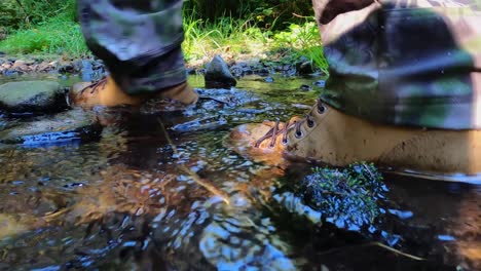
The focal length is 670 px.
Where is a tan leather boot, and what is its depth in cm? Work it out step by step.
Location: (120, 98)
Endpoints: (69, 94), (197, 94)
Span in the image = 197 - 69 = 128 px
Real span: about 26.5 cm
Depth = focal length * real span / span in the image = 670 * 26.5 / 128 = 138.7 cm
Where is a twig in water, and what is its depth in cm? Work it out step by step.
Location: (193, 173)
Endpoints: (158, 119), (228, 204)
Span in the image = sqrt((228 - 158)^2 + (204 - 119)^2) = 110 px
Real span: about 15.0 cm
Depth = focal length * real span / span in the image = 670 * 15.0 / 110 = 91.4 cm
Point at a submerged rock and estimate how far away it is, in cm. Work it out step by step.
Location: (219, 74)
Endpoints: (212, 60), (225, 87)
Span in the image = sqrt((225 - 212)^2 + (87 - 60)^2) = 30 px
Real span: about 8.3 cm
Depth = focal length * real span / span in the image = 670 * 8.3 / 30 = 185.4 cm
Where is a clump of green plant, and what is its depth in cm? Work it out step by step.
Location: (345, 194)
Endpoints: (302, 189), (383, 197)
Span in the image = sqrt((383 - 302)^2 + (197 - 189)^2) = 81 px
Real span: about 10.5 cm
Depth = focal length * real span / span in the image = 670 * 10.5 / 81 = 86.9 cm
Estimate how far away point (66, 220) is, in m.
0.834
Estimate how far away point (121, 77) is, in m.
1.308
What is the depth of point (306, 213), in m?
0.849
